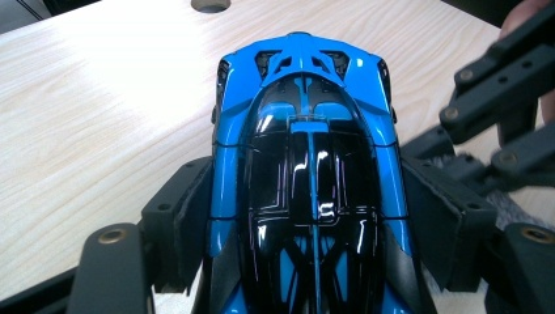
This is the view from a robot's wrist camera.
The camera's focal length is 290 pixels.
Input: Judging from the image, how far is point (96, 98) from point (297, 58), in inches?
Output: 9.3 inches
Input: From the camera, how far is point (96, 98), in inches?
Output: 10.2 inches
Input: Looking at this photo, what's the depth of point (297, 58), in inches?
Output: 3.9 inches
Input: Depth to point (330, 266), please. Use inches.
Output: 2.9 inches
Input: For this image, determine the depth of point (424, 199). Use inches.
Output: 3.1 inches
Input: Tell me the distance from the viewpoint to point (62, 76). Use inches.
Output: 10.7 inches
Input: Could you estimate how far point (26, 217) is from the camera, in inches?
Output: 7.8 inches
